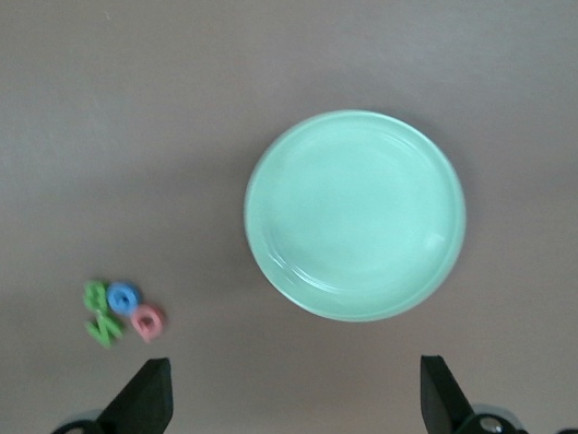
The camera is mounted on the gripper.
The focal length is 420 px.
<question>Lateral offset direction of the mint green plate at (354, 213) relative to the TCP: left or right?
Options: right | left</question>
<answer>right</answer>
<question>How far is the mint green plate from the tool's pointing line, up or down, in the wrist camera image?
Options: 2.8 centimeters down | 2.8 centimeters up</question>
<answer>2.8 centimeters up</answer>
